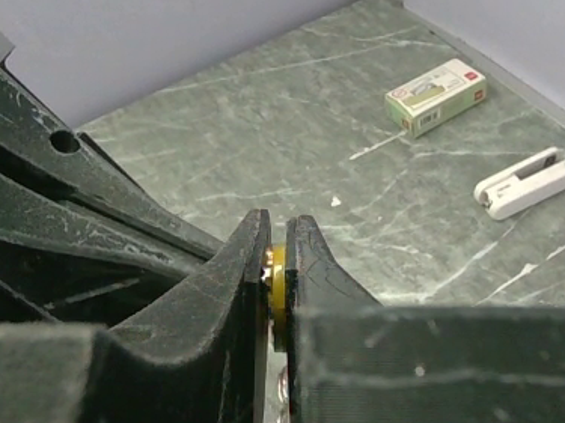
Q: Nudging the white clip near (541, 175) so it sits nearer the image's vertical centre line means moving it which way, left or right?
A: left
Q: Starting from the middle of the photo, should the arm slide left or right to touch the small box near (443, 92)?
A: right
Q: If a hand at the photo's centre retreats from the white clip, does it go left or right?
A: left
